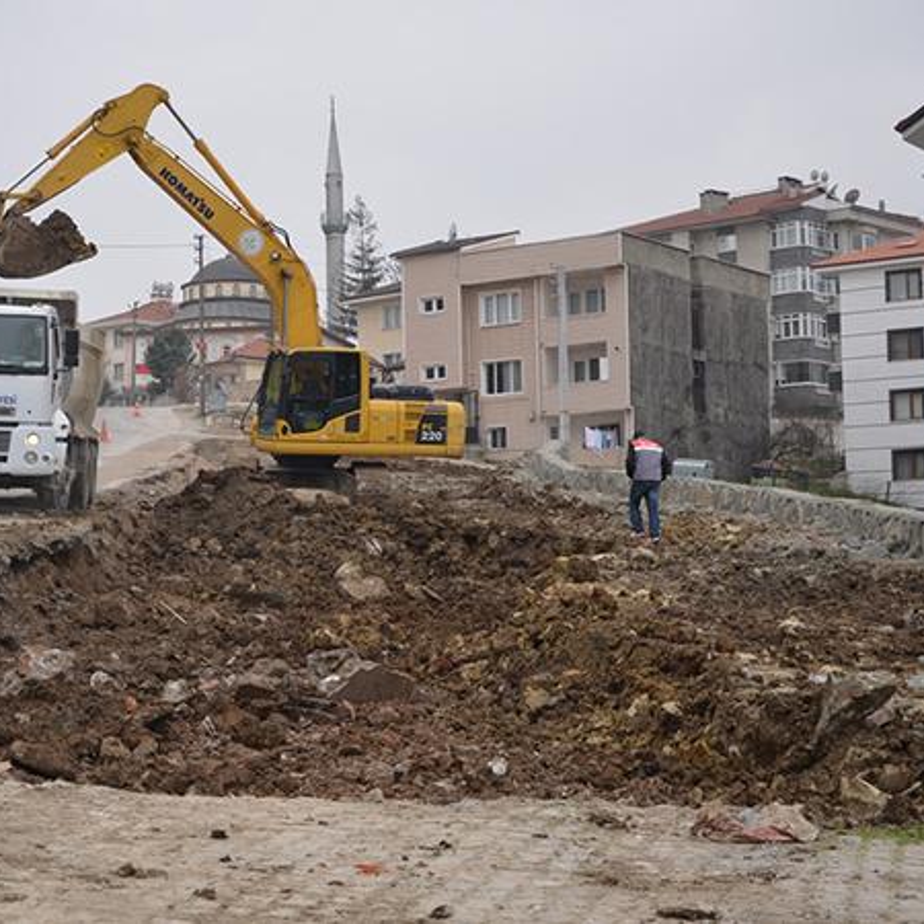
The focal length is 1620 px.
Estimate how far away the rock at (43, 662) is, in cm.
1154.7
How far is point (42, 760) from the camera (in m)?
8.586
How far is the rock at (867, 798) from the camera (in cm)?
789.1
